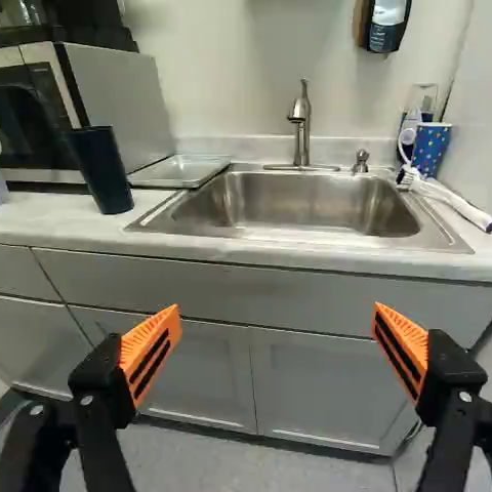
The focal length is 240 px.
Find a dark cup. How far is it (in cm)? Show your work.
Location: (103, 172)
Edge pixels: (89, 127), (115, 213)
Span in pixels = √((115 - 89)² + (213 - 127)²) = 90 px
True span ≈ 17.0 cm
Depth = focal length · true span / span in pixels = 240 · 17.0 / 90 = 45.3 cm
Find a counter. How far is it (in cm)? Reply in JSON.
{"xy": [50, 229], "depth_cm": 49.4}
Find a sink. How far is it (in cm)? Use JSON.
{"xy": [290, 210], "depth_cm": 86.2}
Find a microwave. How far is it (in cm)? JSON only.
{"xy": [116, 97], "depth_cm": 62.7}
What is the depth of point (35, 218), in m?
0.529
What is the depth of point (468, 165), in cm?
58.7
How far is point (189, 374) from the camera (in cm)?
71.1
